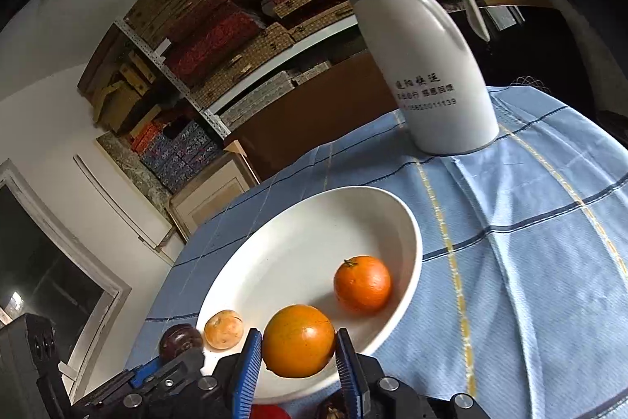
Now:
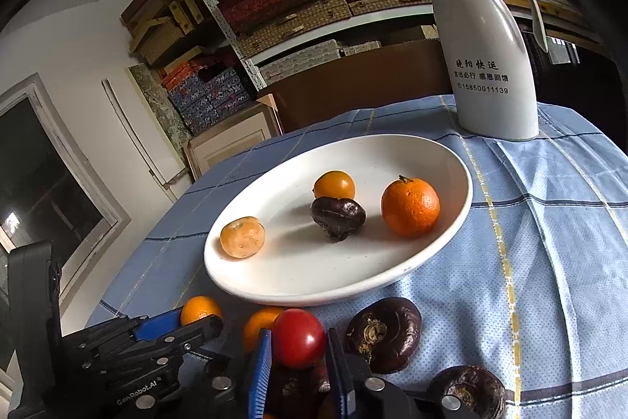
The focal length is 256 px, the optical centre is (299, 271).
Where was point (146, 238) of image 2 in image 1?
[147, 318]
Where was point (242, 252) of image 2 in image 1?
[225, 345]
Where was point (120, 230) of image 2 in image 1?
[123, 300]
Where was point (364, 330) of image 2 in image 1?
[326, 418]
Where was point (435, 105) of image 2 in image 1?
[390, 125]
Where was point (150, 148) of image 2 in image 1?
[135, 215]
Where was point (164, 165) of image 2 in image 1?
[152, 229]
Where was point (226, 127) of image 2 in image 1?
[202, 181]
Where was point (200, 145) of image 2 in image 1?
[182, 202]
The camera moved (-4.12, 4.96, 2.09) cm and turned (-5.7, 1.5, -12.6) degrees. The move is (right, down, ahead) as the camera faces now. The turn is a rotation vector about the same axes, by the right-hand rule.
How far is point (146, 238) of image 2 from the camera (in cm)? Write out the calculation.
In image 1: (147, 318)
Lens distortion: too large to triangulate
Depth by eye ≈ 49.1 cm
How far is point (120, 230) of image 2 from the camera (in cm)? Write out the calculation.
In image 1: (123, 300)
Lens distortion: too large to triangulate
Depth by eye ≈ 109.4 cm
